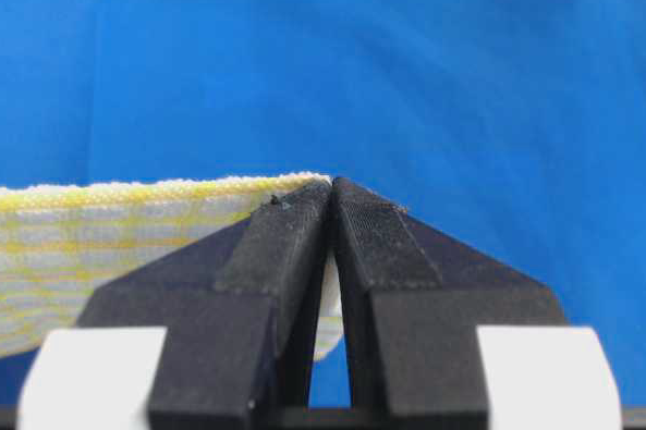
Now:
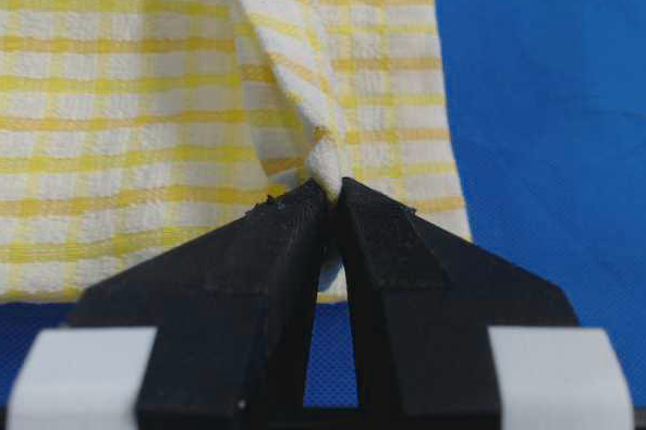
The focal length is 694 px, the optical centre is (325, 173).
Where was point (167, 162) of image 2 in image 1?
out of view
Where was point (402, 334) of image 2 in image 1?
on the gripper
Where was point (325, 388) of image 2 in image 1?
out of view
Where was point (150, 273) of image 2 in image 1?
on the gripper
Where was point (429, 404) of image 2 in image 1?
on the gripper
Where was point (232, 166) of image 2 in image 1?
out of view
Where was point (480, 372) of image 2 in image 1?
on the gripper
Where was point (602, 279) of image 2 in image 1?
out of view
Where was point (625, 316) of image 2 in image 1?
out of view
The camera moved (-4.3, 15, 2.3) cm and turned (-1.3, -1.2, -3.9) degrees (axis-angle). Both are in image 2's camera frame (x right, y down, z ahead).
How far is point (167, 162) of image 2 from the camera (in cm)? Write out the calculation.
In image 1: out of view, so can't triangulate
Depth ~ 19.7 cm
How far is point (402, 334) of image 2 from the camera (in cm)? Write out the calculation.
In image 1: it moves with the camera, so can't triangulate
Depth ~ 8.6 cm
